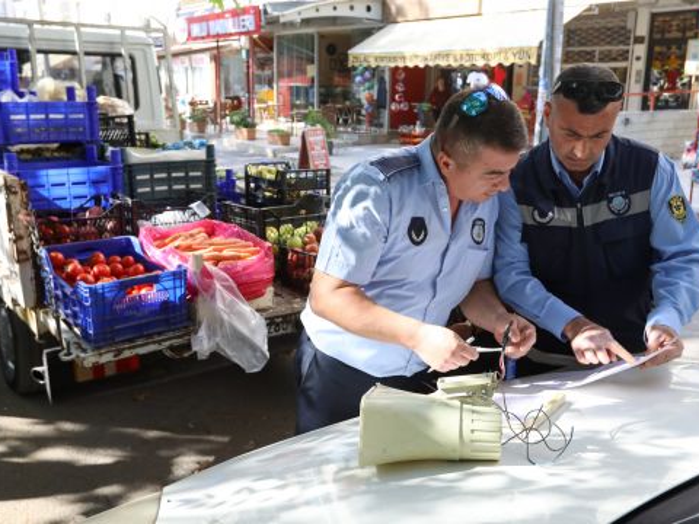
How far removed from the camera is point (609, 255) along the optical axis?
7.56ft

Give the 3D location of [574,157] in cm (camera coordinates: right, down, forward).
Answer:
(73, -34, 225)

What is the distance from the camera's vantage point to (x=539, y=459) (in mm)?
1552

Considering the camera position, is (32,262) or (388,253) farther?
(32,262)

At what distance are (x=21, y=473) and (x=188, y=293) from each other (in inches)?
51.4

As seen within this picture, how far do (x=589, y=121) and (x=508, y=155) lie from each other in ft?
1.59

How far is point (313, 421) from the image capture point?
7.80 feet

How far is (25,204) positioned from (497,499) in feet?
10.0

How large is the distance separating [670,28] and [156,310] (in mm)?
13739

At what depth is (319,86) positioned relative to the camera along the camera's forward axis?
21.5 metres

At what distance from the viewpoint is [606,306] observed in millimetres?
2352

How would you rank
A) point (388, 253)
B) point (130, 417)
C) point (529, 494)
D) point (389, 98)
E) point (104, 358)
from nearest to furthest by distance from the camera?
point (529, 494)
point (388, 253)
point (104, 358)
point (130, 417)
point (389, 98)

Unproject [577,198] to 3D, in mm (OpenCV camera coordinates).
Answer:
(757, -211, 2297)

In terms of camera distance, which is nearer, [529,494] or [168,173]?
[529,494]

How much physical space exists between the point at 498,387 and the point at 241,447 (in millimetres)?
2375

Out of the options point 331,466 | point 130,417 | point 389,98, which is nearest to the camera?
point 331,466

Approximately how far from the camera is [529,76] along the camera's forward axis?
17203 millimetres

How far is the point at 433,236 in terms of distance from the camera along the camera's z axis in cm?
206

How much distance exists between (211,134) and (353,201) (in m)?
20.2

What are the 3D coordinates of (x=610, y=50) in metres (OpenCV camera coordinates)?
(5.70, -4.62, 15.06)

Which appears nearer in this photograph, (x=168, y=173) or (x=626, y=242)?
(x=626, y=242)

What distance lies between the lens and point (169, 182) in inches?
197

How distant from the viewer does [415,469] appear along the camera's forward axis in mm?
1545
